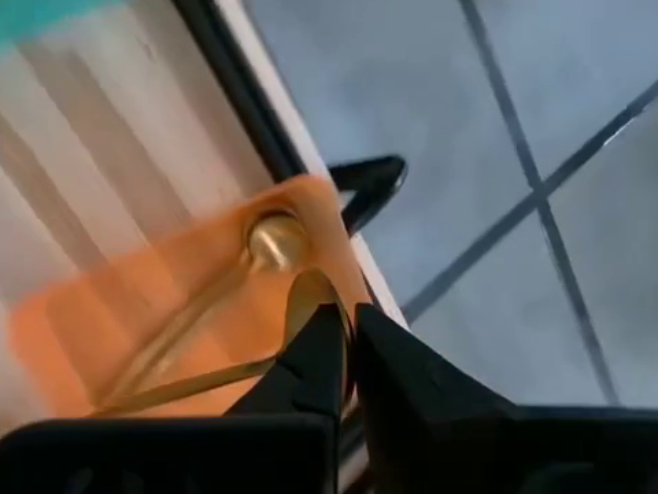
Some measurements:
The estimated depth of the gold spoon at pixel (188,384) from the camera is 304 millimeters.
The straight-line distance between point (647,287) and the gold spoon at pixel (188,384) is 2754 millimeters.
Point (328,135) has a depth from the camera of 1403 millimeters.
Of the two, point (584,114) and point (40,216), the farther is point (584,114).
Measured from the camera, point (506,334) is 1864 millimeters away.
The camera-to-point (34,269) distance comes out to 255 millimeters.
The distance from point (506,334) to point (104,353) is 1833 millimeters.
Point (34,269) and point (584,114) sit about 2331 millimeters from each other.
